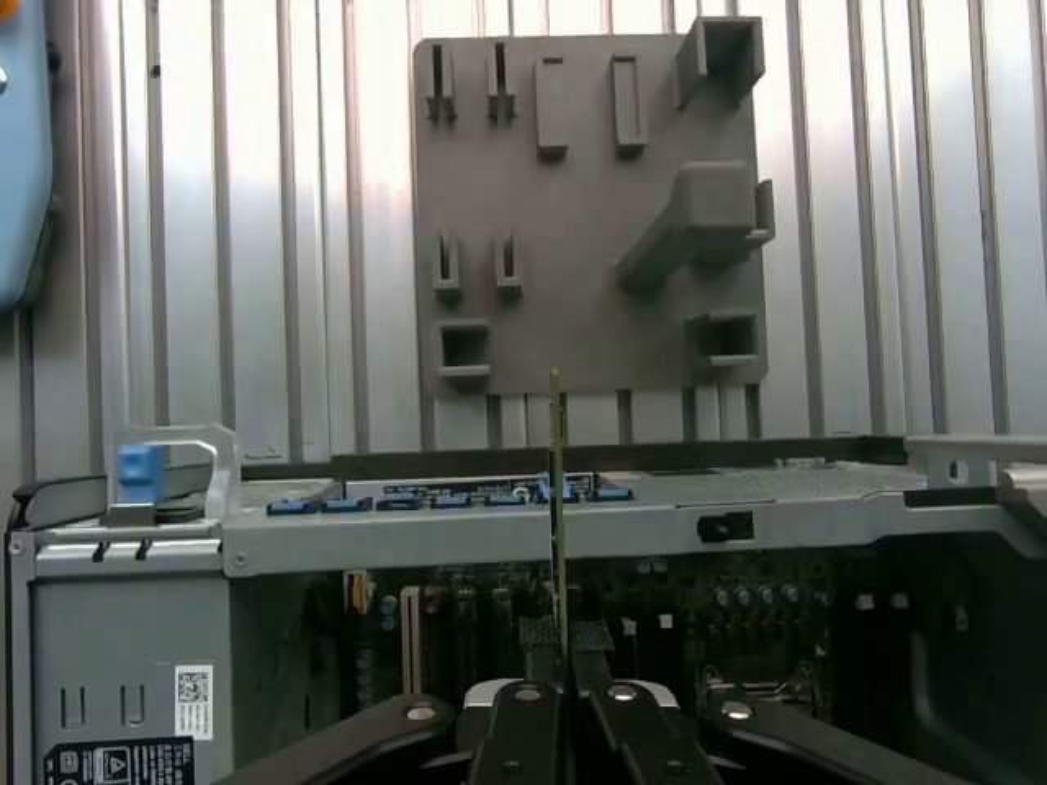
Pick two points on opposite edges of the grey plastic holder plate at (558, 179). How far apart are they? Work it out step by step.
Physical size ≈ 21.5 cm
Edges: (584, 38), (592, 390)
Size in pixels = sqrt((592 - 584)^2 + (390 - 38)^2) = 352 px
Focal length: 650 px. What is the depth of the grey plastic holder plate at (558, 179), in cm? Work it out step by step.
Depth = focal length * physical size / size in pixels = 650 * 21.5 / 352 = 39.7 cm
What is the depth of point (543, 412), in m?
0.39
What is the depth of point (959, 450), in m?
0.30
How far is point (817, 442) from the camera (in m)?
0.38
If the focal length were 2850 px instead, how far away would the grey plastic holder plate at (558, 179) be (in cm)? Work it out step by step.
Depth = focal length * physical size / size in pixels = 2850 * 21.5 / 352 = 174.1 cm
